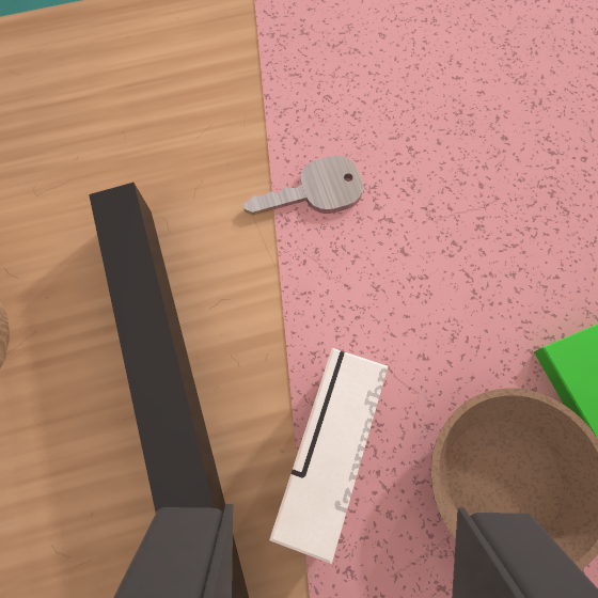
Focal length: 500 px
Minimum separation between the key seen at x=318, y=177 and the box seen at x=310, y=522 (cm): 6.7
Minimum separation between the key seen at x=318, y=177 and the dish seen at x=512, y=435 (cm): 9.2
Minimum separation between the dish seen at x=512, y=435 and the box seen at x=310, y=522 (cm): 2.3
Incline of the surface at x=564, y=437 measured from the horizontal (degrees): 65
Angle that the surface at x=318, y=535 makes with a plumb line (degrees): 90
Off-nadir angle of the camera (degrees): 19
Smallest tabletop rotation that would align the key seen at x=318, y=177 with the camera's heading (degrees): 75
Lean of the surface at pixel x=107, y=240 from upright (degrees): 90
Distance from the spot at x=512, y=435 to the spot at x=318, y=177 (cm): 12.6
